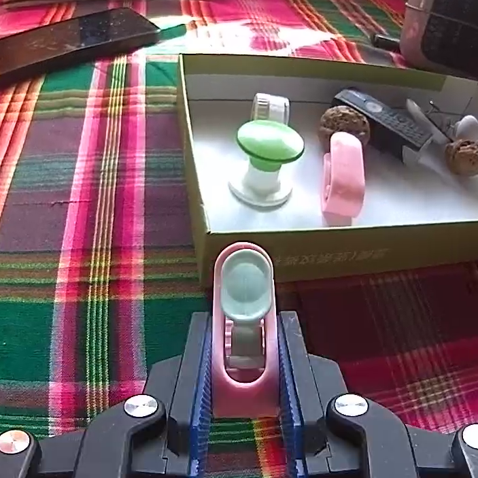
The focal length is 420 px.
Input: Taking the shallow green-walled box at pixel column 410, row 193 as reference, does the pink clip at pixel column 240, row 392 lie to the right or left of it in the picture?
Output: left
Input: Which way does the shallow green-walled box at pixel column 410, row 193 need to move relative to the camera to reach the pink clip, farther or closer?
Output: closer
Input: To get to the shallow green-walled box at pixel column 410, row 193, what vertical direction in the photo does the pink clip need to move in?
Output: up
